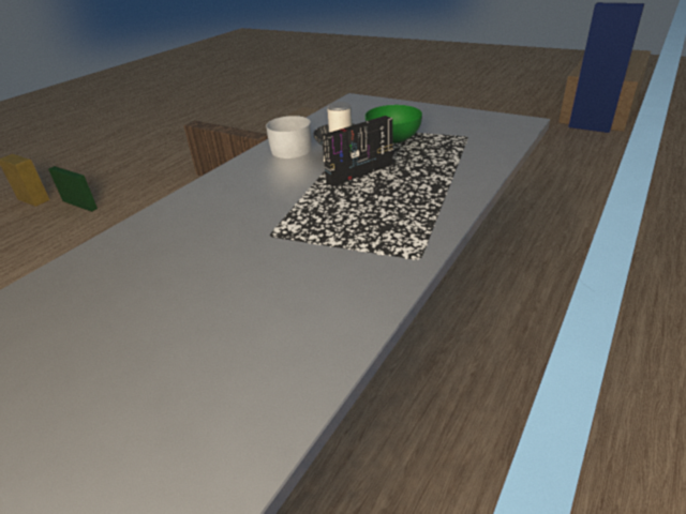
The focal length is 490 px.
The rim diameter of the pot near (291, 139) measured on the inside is 10.4 cm.
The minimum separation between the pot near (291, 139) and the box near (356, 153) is 15.9 cm.
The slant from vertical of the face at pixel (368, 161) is 0 deg.
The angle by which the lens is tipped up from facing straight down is 55 deg.
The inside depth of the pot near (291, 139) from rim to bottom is 6.4 cm.
